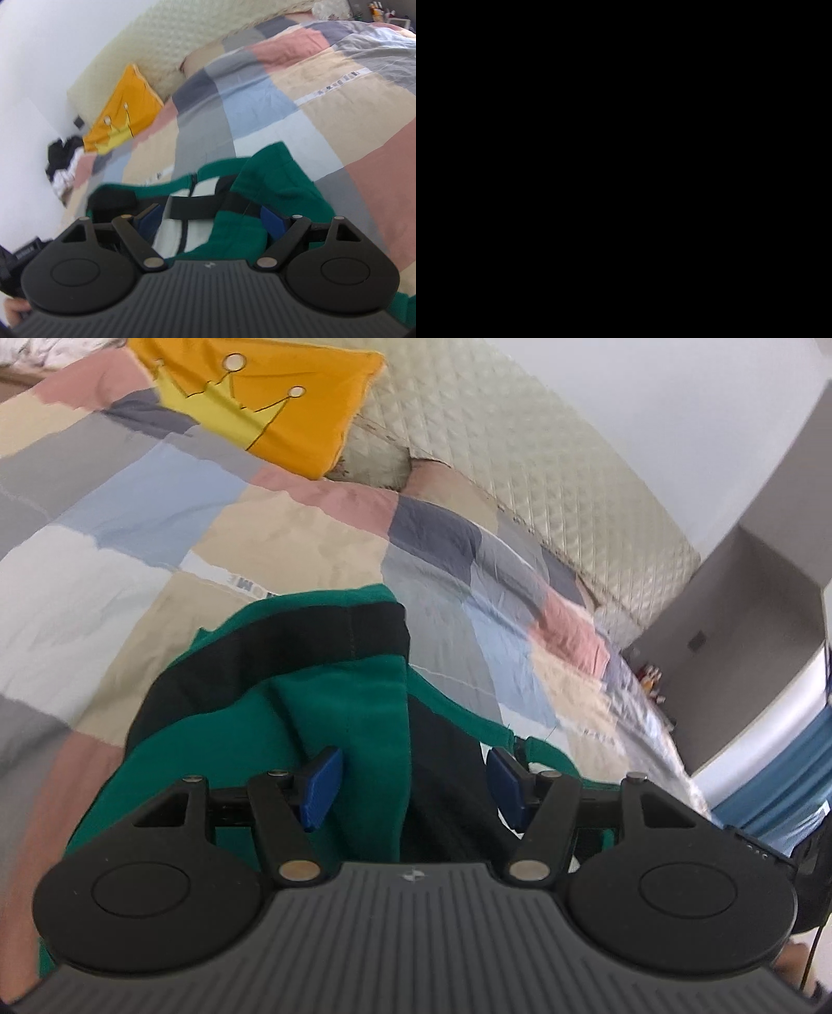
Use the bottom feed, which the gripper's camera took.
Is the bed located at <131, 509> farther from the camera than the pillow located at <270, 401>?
nope
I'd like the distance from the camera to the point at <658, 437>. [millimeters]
911 millimeters
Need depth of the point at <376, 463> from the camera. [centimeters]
84.8 centimeters
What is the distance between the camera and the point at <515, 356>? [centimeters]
76.4 centimeters
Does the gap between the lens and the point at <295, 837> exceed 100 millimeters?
nope
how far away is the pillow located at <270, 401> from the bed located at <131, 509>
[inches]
17.7 inches
